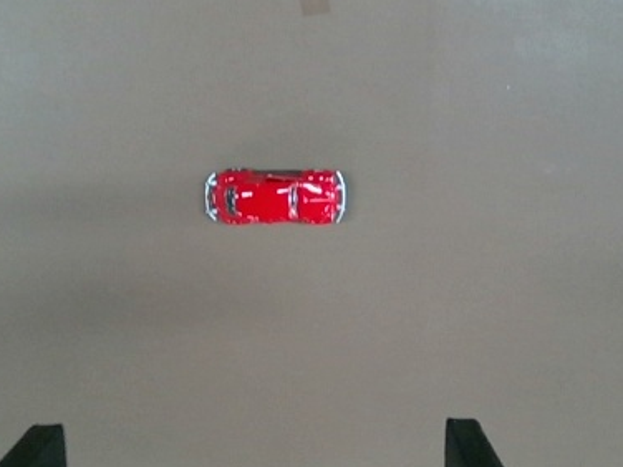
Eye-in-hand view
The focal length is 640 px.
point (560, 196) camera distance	55.0 cm.
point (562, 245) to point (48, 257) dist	45.1 cm.
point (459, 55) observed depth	52.3 cm.
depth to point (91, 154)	54.7 cm.
